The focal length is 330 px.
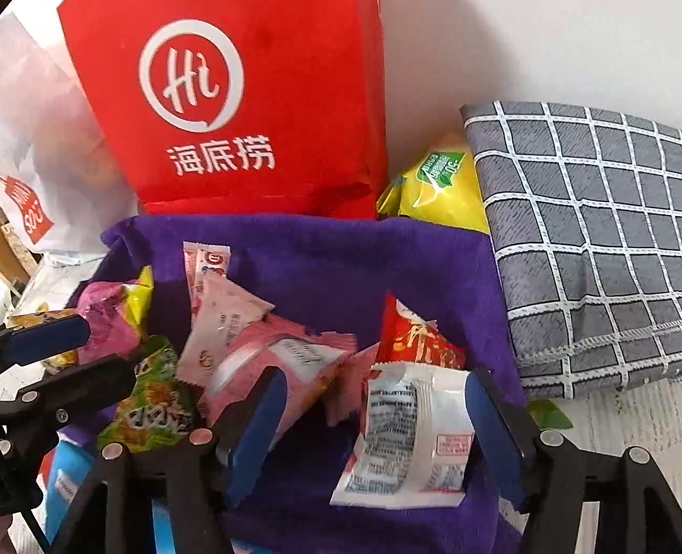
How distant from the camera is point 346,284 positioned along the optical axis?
0.23 m

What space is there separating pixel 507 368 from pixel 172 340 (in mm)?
229

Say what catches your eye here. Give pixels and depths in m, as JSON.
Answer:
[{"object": "red packet", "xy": [416, 341], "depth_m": 0.153}, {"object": "white snack packet", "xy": [406, 436], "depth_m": 0.124}, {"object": "purple towel", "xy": [381, 536], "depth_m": 0.120}, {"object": "folded grey checked cloth", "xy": [618, 246], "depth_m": 0.175}, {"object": "yellow chip bag", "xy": [438, 183], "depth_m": 0.227}]

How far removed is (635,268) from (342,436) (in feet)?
0.78

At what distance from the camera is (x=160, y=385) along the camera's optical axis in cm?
16.1

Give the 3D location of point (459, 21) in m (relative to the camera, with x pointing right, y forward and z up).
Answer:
(0.090, 0.195, 0.214)

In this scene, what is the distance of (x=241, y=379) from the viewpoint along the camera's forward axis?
0.15m

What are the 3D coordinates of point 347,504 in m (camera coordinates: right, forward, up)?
(0.000, 0.124, -0.105)

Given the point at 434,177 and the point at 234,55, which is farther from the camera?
the point at 434,177

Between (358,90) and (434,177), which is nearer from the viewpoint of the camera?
(358,90)

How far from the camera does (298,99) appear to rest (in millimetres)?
173

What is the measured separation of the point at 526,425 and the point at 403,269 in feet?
0.53

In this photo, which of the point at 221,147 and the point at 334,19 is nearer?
the point at 334,19

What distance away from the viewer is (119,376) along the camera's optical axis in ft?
0.34

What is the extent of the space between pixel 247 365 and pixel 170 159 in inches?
7.07

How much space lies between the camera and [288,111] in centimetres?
18.0

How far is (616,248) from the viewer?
0.575 ft

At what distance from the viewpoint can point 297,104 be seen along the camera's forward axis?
0.18m
